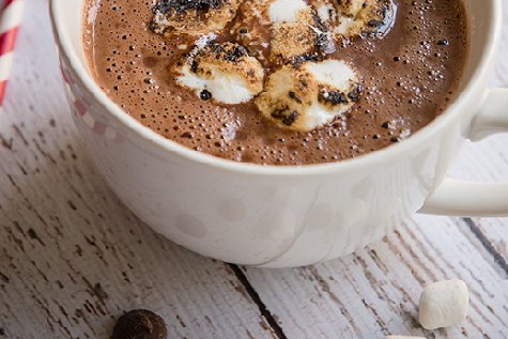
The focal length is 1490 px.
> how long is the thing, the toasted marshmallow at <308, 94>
2.5 cm
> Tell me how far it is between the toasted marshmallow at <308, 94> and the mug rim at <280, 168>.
3.4 cm
